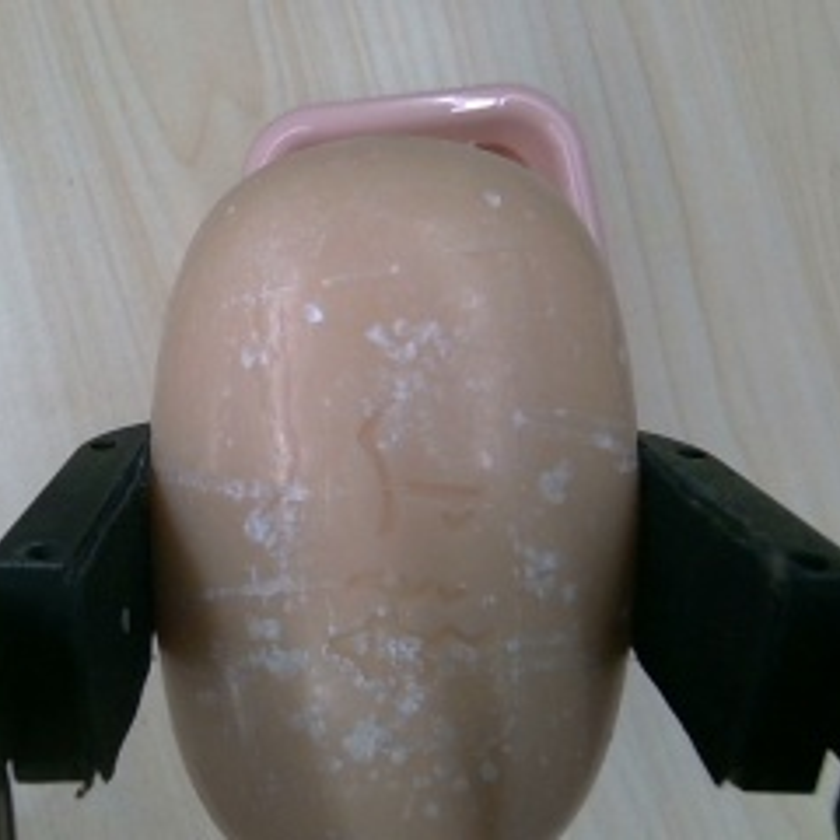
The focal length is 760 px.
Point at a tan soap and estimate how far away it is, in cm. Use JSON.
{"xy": [397, 411], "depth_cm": 7.1}
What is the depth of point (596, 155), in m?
0.219
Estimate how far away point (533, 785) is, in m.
0.074
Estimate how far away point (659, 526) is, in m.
0.081
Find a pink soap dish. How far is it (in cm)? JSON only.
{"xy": [498, 117], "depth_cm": 18.5}
